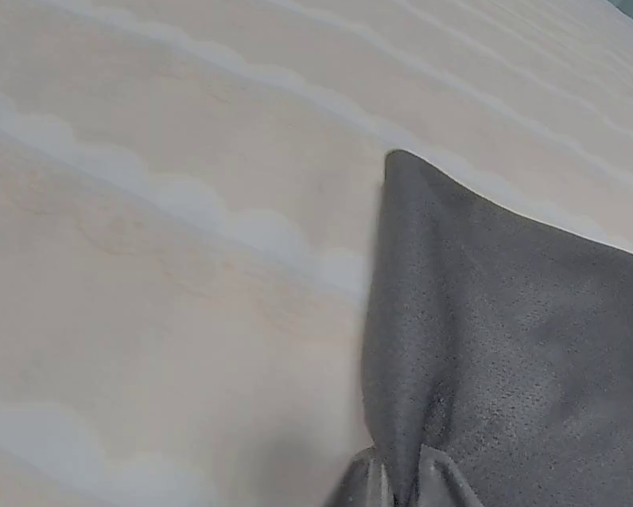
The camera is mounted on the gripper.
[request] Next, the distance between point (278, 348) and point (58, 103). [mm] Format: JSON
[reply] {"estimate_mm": 118}
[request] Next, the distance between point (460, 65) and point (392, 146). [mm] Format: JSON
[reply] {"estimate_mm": 113}
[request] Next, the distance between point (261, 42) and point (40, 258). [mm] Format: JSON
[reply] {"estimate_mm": 138}
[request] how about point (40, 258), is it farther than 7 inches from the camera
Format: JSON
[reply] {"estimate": false}
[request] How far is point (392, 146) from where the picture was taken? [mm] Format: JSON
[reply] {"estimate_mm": 170}
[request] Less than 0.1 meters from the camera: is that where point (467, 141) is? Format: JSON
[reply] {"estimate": false}
